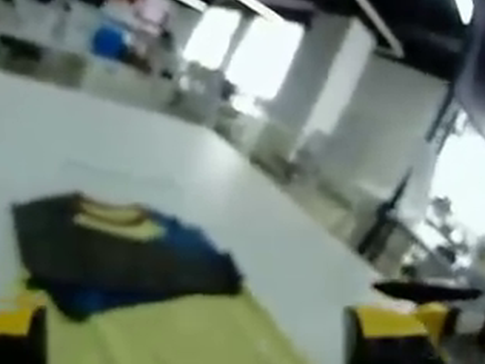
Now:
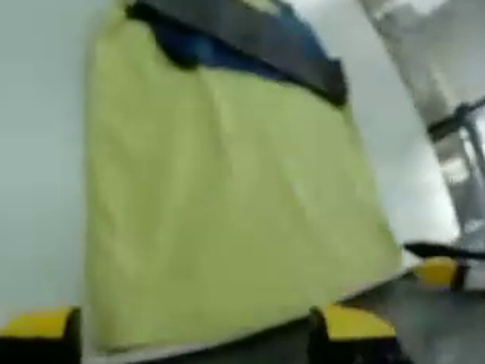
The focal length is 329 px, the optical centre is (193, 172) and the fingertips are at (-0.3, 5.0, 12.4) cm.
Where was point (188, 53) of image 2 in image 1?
[80, 307]
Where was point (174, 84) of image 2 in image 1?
[73, 336]
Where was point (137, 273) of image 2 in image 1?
out of view
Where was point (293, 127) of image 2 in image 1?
[188, 335]
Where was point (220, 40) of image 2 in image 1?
[105, 289]
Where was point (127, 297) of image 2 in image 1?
out of view
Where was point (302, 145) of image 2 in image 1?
[198, 347]
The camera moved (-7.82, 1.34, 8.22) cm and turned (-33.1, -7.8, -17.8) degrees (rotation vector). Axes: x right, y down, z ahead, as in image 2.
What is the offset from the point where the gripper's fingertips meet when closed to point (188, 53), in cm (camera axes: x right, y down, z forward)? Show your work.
In image 1: (80, 307)
Lens distortion: too large to triangulate
Estimated depth ≈ 25.9 cm
Right of the camera ≈ -0.4 cm
Down from the camera ≈ -9.8 cm
Offset = (right, down, depth) - fingertips = (-0.4, -9.8, 25.9) - (-0.3, 5.0, 12.4) = (-0.1, -14.8, 13.5) cm
Between the fingers? no
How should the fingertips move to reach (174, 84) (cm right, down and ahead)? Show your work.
In image 1: (73, 336)
Lens distortion: too large to triangulate
Estimated depth ≈ 24.1 cm
Right of the camera ≈ -1.4 cm
Down from the camera ≈ -6.6 cm
Offset = (right, down, depth) - fingertips = (-1.4, -6.6, 24.1) - (-0.3, 5.0, 12.4) = (-1.1, -11.6, 11.7) cm
Between the fingers? no
